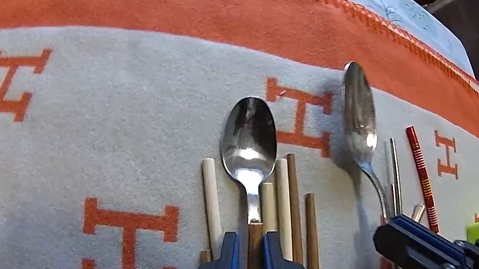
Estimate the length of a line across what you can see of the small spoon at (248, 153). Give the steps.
Physical size ≈ 6.3 cm
Edges: (248, 97), (248, 222)
Apparent size = 222 - 97 = 125 px
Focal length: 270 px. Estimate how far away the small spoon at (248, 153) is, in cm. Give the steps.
Distance = focal length · physical size / apparent size = 270 · 6.3 / 125 = 13.6 cm
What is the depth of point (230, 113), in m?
0.14
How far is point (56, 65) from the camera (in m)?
0.11
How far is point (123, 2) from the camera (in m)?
0.13
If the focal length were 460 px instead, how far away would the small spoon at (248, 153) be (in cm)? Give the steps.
Distance = focal length · physical size / apparent size = 460 · 6.3 / 125 = 23.2 cm
